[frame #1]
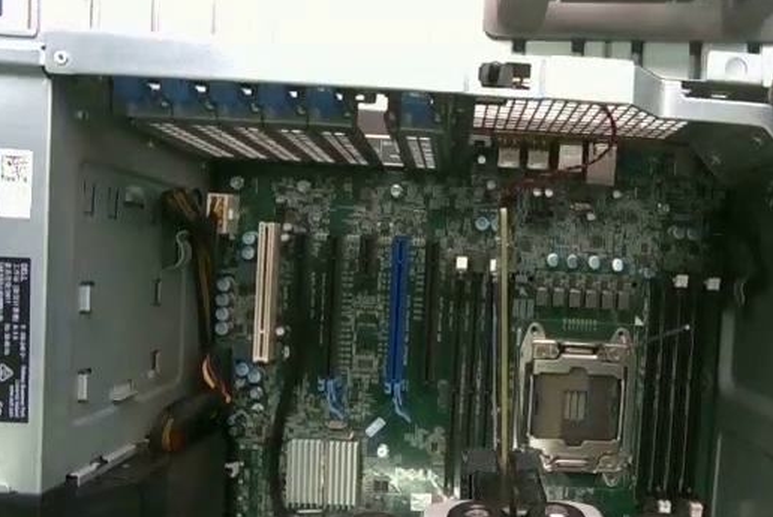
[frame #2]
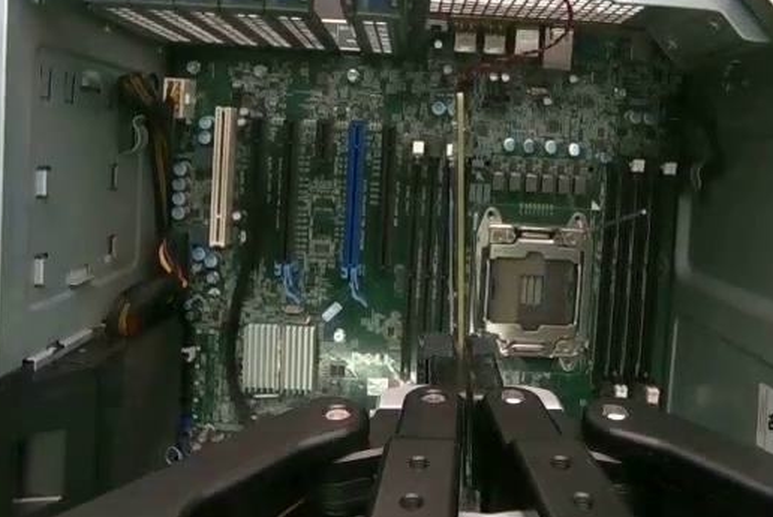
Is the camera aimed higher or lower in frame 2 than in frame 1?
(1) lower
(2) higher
1
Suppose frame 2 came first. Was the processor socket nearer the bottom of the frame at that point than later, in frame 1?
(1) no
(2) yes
1
